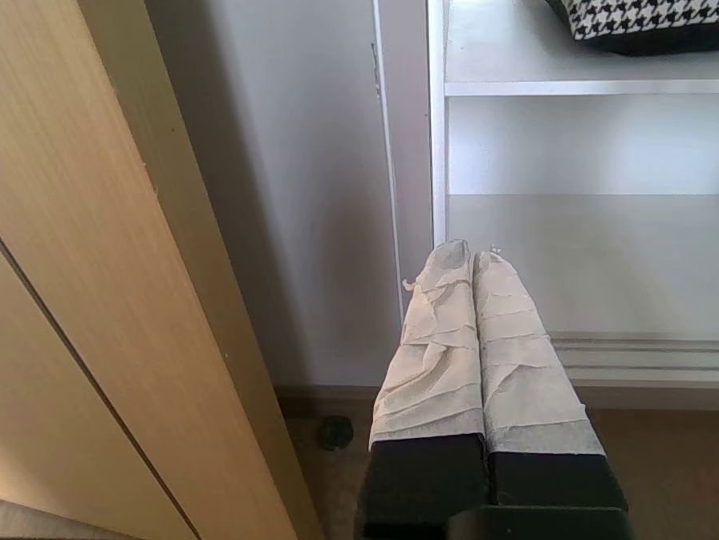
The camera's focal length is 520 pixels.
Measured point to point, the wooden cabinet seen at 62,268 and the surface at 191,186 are 0.133 meters apart.
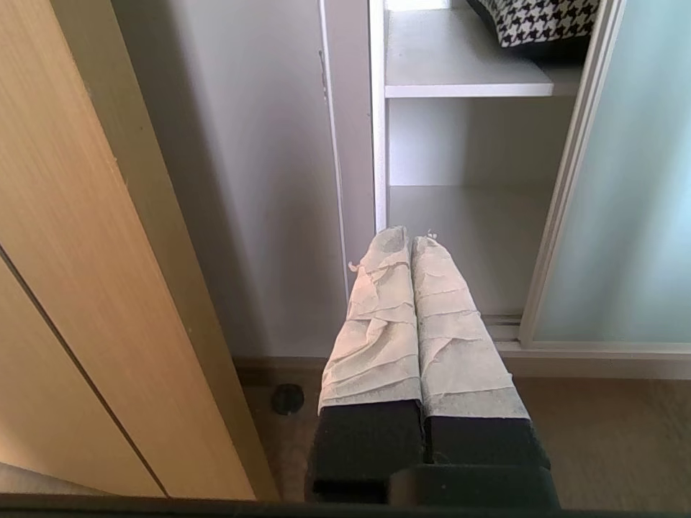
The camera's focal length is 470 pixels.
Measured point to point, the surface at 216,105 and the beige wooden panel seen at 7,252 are 0.284 meters apart.
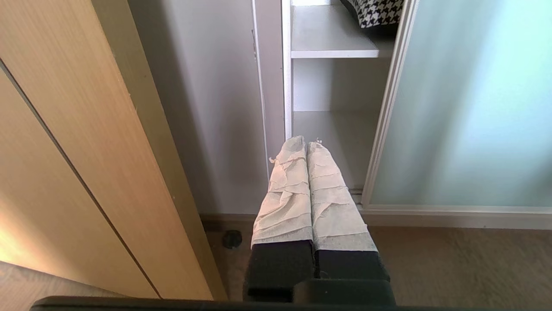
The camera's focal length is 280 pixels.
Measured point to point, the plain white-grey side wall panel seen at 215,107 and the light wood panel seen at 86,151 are 0.308 meters apart.
